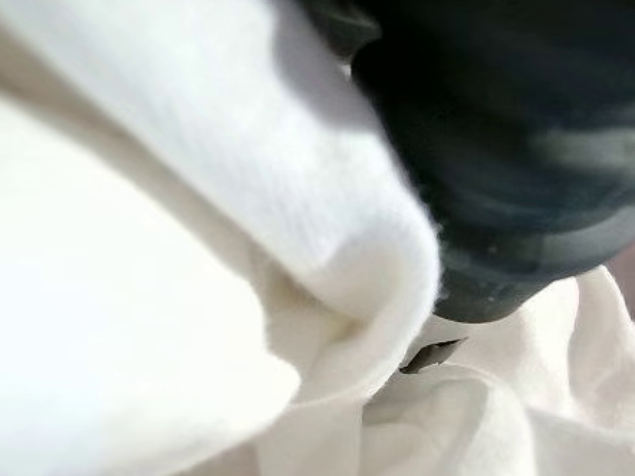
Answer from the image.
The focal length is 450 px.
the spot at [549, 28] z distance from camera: 0.05 m.
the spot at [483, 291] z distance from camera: 0.07 m.
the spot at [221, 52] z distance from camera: 0.05 m.
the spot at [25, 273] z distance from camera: 0.05 m.
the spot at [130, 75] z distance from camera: 0.05 m.
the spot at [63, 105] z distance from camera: 0.05 m.
